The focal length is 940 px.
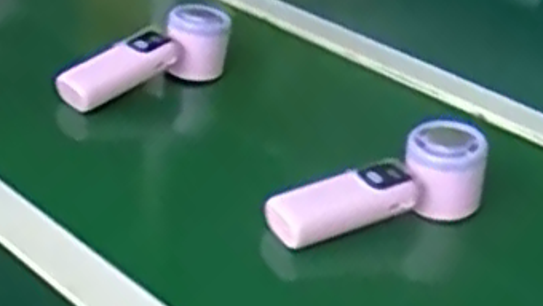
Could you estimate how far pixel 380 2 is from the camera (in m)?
1.216

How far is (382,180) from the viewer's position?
67.0cm

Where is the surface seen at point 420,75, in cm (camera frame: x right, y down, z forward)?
(14.5, -7.5, 91.6)

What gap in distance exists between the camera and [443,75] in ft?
3.001

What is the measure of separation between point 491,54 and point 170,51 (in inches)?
20.18

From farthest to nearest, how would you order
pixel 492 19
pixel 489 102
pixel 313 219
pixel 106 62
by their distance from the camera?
pixel 492 19 → pixel 489 102 → pixel 106 62 → pixel 313 219

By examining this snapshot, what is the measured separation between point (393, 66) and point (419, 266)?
0.887ft

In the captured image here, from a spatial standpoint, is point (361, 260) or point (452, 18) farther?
point (452, 18)

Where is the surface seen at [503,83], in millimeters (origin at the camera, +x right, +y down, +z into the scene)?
(289, -87, 1179)

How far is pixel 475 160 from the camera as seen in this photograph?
68.4 centimetres

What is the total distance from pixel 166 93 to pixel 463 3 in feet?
1.602

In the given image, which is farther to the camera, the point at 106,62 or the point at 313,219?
the point at 106,62

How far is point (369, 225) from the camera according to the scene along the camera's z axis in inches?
26.32

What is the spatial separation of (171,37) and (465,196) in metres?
0.299

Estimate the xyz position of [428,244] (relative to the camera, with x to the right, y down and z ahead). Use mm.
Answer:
(119, 69, 716)

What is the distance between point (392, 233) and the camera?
2.268ft

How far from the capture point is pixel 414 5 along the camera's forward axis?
1209 millimetres

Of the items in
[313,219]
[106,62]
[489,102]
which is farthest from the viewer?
[489,102]

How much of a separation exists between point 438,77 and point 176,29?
0.861 ft

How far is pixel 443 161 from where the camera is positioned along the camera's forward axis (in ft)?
2.248

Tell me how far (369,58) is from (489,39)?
0.305m

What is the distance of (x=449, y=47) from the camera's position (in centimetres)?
119.1

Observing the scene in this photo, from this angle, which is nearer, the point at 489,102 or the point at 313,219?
the point at 313,219
